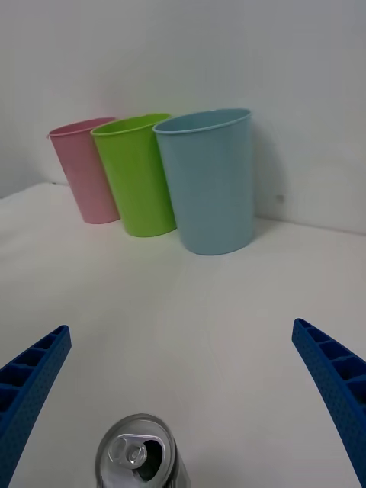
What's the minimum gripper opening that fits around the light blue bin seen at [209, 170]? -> approximately 14.0 cm
